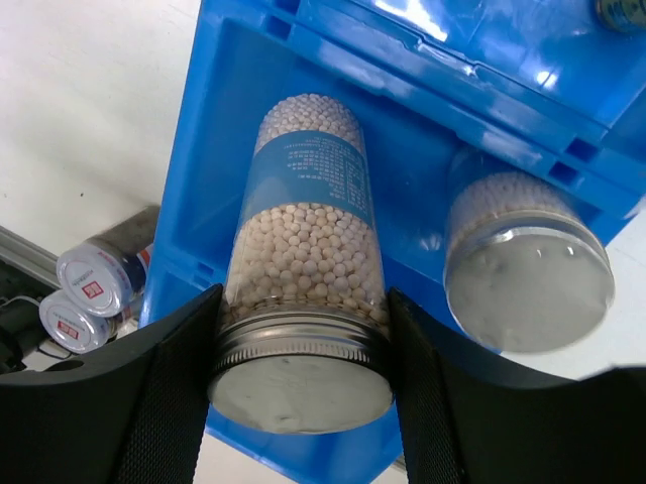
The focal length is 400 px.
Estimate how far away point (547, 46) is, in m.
0.231
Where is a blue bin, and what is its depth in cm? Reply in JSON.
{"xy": [523, 80], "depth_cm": 24.2}
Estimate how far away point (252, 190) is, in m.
0.162
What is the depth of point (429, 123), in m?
0.270
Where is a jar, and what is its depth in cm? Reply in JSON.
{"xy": [530, 282], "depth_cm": 14.3}
